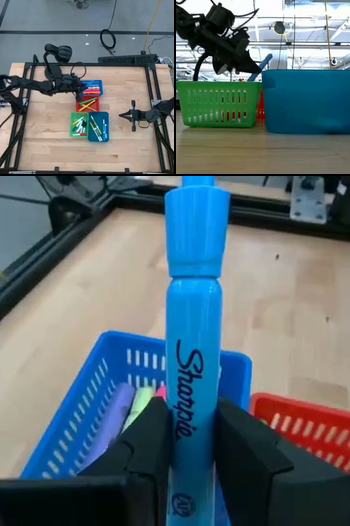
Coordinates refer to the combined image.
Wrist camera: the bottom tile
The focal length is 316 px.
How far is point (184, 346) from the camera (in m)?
0.084
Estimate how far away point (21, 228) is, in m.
2.218
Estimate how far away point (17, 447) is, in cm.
23.3
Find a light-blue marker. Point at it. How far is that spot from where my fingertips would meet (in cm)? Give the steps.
Where the fingertips would meet: pixel (186, 409), depth ≈ 11.0 cm
Light-blue marker: pixel (193, 322), depth ≈ 8.1 cm
Forward = object depth - fingertip depth = 8.1 - 11.0 = -2.9 cm
Right of the fingertips ≈ -0.1 cm
Down from the fingertips ≈ -2.7 cm
Distance = √(forward² + right² + down²) = √((-2.9)² + (-0.1)² + (-2.7)²) = 4.0 cm
